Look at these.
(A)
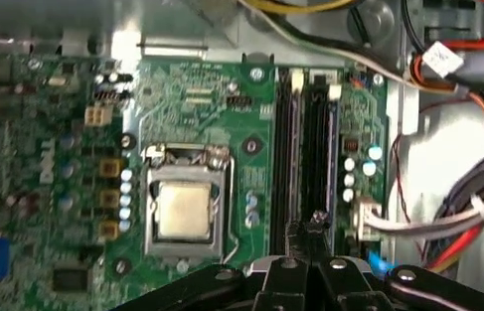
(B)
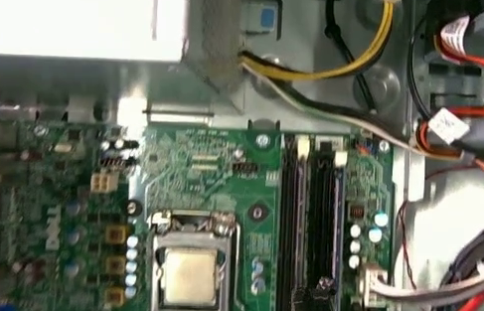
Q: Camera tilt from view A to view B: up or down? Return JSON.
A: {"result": "up"}
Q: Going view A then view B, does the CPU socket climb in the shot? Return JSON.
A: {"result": "no"}
